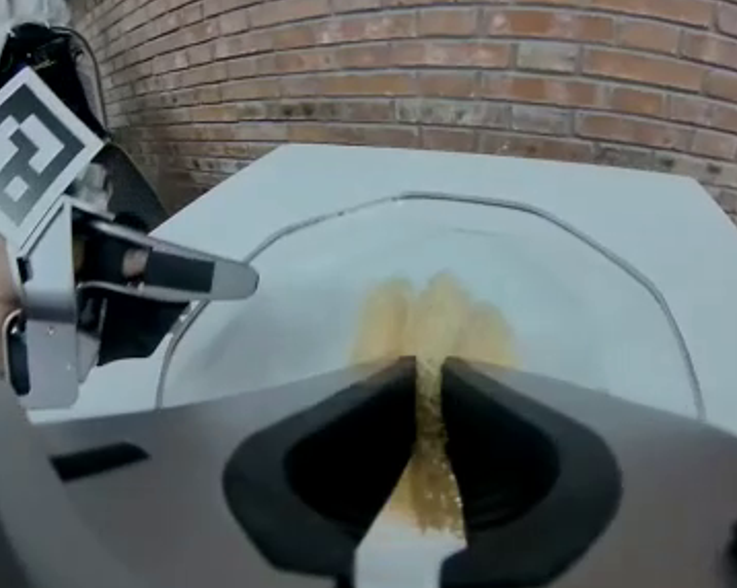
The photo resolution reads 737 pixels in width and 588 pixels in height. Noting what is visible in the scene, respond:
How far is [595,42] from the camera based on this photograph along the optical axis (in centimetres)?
31.2

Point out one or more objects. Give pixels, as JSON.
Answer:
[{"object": "yellow sponge", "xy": [429, 319]}]

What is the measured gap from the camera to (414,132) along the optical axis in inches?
23.38

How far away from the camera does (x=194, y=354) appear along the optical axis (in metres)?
0.282

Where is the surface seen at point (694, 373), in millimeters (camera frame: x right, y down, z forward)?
(252, 85, 174)

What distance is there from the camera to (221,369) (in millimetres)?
268

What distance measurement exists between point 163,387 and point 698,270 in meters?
0.535

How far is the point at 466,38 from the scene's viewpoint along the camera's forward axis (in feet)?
1.339

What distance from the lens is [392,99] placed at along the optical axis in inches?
22.08

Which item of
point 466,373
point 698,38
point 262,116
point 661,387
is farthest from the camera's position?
point 262,116

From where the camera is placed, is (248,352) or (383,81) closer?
(248,352)

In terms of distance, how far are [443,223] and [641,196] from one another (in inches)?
11.81

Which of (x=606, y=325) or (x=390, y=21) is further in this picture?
(x=390, y=21)

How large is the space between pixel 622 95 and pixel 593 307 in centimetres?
44.3

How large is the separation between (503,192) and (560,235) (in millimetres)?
113

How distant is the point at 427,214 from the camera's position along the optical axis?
0.373 meters

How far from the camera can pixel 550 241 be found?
0.993 feet

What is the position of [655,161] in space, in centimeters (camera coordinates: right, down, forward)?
(55.1, -22.6, 40.2)
